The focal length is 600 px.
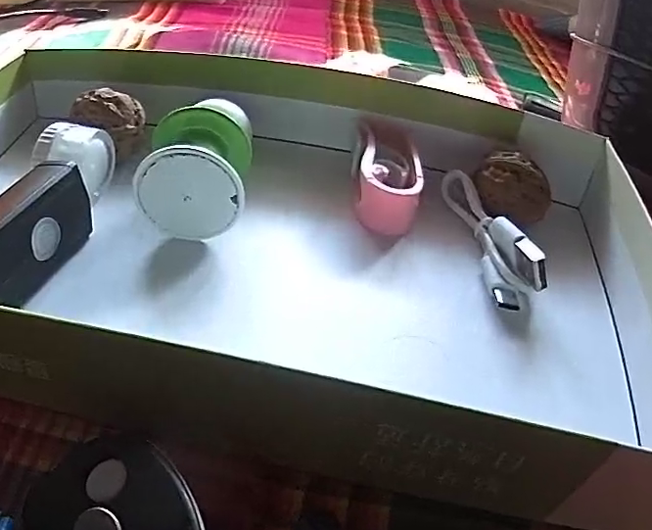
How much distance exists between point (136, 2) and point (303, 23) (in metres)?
0.119

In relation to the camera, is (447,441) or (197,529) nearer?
(197,529)

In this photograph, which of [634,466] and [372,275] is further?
[372,275]

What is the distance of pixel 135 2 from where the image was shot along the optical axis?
0.386 m

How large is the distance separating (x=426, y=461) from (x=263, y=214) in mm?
108

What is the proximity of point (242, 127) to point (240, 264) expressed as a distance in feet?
0.151

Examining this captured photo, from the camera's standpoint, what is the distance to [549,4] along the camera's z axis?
20.13 inches

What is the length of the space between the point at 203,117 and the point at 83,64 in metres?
0.074

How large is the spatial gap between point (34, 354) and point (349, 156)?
15.3 centimetres

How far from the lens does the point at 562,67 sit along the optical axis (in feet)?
1.318

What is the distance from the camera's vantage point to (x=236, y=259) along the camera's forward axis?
18.5 centimetres

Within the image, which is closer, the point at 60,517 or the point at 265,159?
the point at 60,517

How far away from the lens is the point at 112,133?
20.0 centimetres

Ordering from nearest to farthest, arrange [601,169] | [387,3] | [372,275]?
1. [372,275]
2. [601,169]
3. [387,3]

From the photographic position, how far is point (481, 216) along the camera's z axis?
207 millimetres

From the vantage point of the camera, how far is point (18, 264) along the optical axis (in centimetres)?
14.8

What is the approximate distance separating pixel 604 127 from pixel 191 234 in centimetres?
19.4

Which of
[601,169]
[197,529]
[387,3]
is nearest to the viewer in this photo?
[197,529]

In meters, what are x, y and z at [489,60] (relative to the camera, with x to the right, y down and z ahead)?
(0.114, -0.136, 0.377)

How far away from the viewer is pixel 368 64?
1.061 ft

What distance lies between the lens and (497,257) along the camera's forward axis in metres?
0.193

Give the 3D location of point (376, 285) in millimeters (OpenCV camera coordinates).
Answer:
(16, 6, 185)

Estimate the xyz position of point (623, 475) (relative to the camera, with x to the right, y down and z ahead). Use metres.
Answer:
(0.068, 0.041, 0.115)
